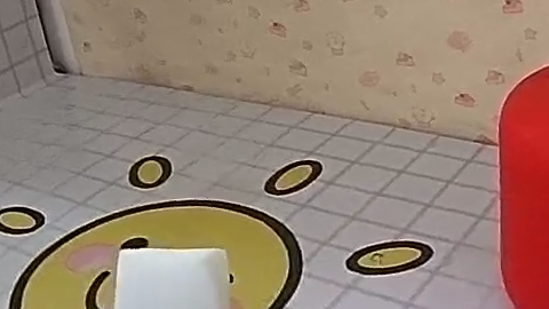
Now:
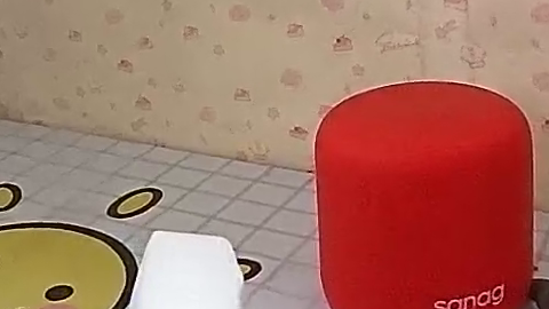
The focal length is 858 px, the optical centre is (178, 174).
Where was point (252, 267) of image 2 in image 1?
[422, 251]
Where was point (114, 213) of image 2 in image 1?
[273, 189]
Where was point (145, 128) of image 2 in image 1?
[302, 94]
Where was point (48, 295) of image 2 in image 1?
hidden
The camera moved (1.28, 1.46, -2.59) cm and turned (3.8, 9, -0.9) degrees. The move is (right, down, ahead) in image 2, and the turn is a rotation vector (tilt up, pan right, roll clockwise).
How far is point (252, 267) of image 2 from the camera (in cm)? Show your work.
Match in image 1: (422, 251)
Lens distortion: too large to triangulate
Depth ≈ 36.8 cm
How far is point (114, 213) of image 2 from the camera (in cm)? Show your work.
Match in image 1: (273, 189)
Lens distortion: small
Corrected for the turn = (273, 189) rotated by (-3.8, -9, 0.9) degrees = (137, 246)
Shift in y = 246 - 213 = 33 px
Pixels from centre = 246 - 174 = 72 px
Depth = (focal length · move down - pixels from centre · move ahead) / shift = (858 · 1.46 - 72 · (-2.59)) / 33 = (1252.68 - (-186.48)) / 33 = 1439.16 / 33 = 43.6 cm
